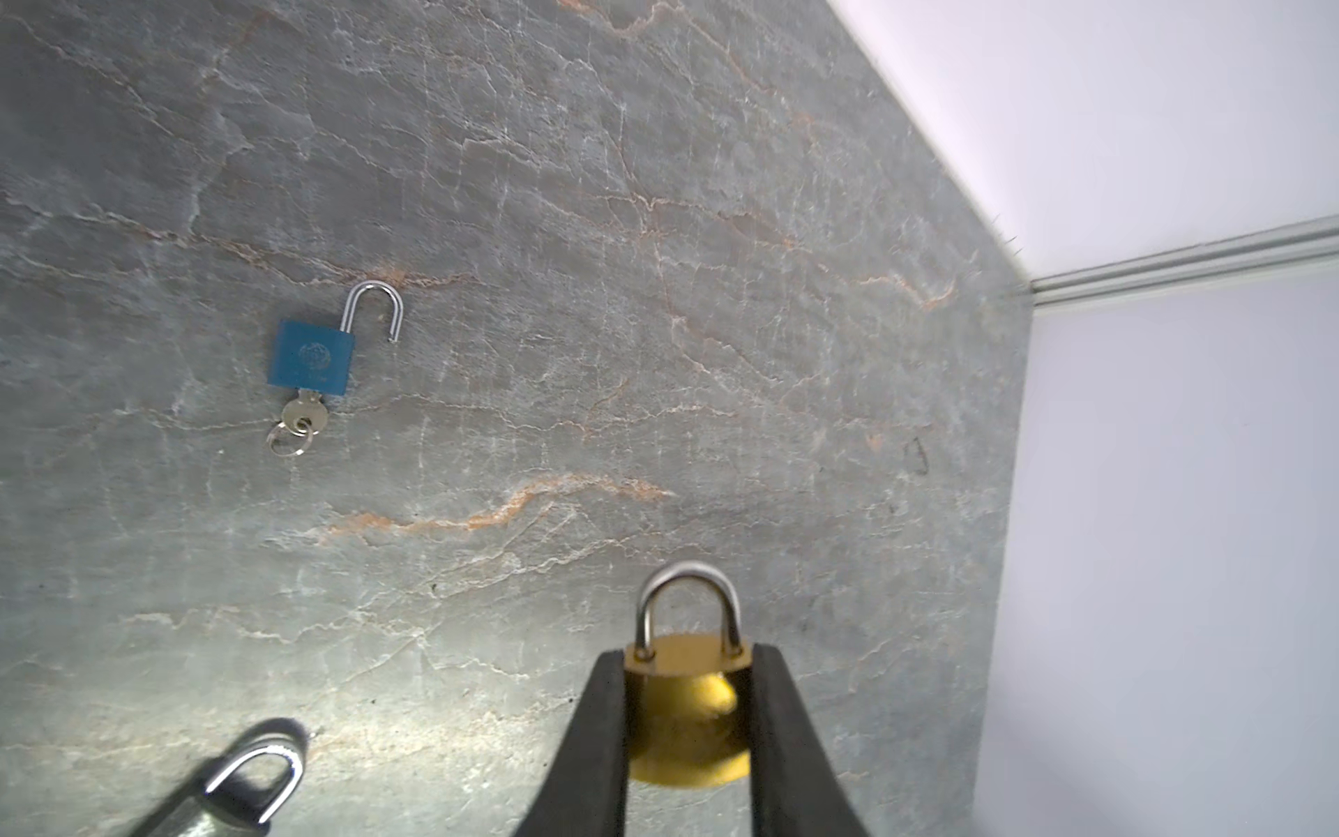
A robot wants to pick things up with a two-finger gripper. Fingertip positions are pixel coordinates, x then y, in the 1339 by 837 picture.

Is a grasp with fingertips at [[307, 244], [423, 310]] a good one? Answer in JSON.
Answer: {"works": false, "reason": "slips"}

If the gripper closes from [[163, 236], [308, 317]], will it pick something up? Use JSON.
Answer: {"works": false, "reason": "finger_hits_object"}

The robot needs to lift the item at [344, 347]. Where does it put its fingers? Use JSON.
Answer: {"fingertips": [[252, 317], [377, 384]]}

